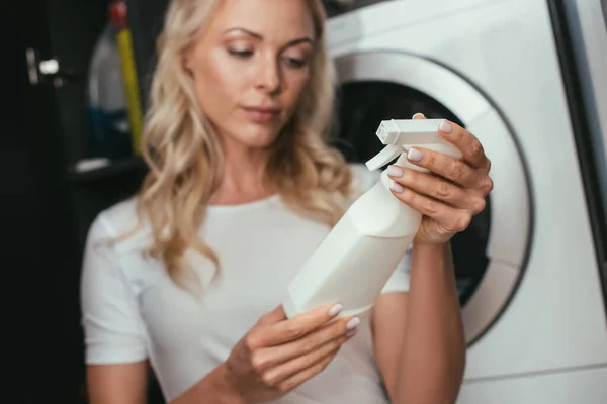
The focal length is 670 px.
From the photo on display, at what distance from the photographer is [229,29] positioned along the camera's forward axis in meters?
0.83

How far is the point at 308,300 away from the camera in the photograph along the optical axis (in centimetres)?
55

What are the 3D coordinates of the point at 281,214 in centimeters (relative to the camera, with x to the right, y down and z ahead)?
(-3, 2, 87)

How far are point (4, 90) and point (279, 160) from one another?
0.44 m

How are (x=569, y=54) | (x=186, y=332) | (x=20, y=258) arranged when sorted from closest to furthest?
(x=569, y=54), (x=186, y=332), (x=20, y=258)

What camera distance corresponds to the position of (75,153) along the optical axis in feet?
3.87

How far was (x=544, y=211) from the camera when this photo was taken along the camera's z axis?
735mm

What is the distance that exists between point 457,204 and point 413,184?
5 cm

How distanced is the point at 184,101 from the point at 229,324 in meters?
0.32

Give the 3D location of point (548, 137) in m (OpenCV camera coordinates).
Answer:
(0.27, -0.07, 0.73)

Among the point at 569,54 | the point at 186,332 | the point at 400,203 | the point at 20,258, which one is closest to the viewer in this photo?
the point at 400,203

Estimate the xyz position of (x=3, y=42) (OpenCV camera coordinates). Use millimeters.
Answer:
(-457, -243, 1021)

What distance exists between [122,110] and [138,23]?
8.6 inches

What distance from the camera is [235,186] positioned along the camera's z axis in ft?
3.04

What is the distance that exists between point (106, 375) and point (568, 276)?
0.58 meters

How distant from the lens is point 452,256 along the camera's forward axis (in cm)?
66

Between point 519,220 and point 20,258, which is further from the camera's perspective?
point 20,258

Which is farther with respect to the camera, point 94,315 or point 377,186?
point 94,315

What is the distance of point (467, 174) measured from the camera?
0.51 meters

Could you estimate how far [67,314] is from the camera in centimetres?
107

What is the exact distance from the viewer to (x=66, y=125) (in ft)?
3.82

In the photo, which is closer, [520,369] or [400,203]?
[400,203]

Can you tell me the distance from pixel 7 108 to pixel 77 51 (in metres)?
0.22
